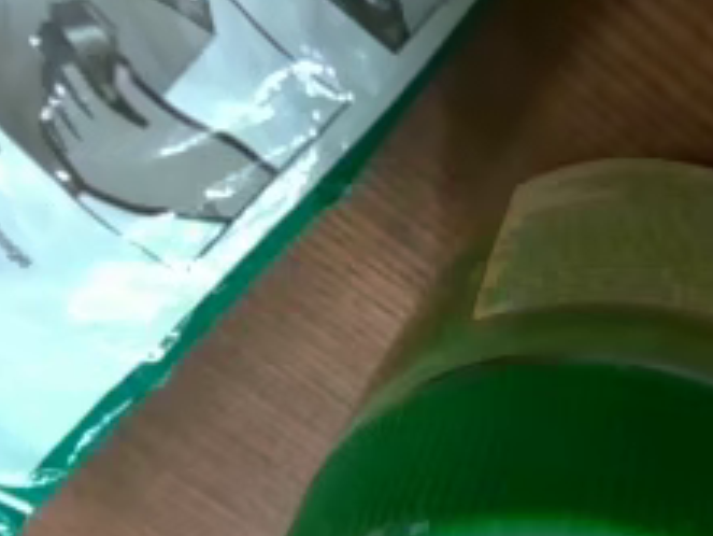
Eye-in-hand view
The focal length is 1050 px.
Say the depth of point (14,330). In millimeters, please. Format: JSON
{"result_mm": 173}
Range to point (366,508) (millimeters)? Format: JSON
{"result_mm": 85}
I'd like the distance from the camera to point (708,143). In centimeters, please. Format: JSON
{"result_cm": 14.2}
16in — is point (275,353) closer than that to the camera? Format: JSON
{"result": true}
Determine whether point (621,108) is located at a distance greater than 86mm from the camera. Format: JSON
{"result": true}
